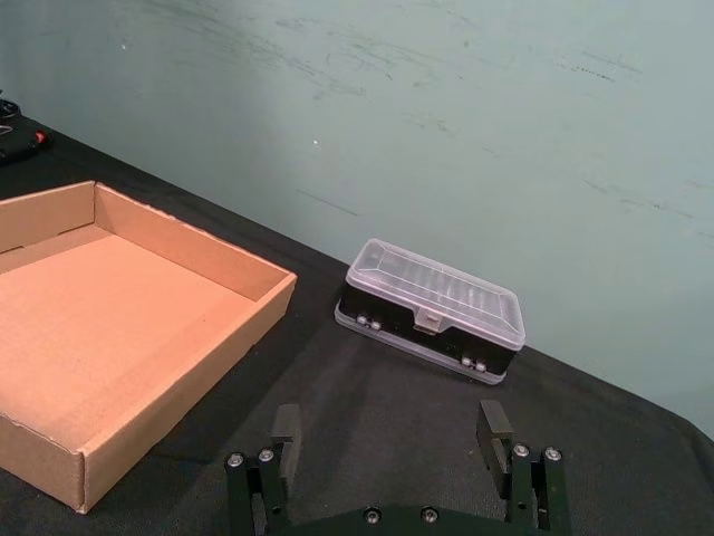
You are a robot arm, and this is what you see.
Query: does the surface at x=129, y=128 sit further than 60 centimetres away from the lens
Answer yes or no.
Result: Yes
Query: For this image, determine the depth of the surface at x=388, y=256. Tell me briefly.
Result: 41.4 centimetres from the camera.
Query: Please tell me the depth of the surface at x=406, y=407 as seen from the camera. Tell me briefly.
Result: 32.1 centimetres.
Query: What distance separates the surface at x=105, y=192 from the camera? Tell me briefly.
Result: The camera is 37.6 centimetres from the surface at x=105, y=192.
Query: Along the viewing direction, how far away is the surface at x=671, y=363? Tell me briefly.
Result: Looks like 66.0 centimetres.
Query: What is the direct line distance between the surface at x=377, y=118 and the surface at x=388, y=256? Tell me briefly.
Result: I get 34.5 centimetres.
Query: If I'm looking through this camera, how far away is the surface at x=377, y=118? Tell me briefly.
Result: Estimated at 67.9 centimetres.
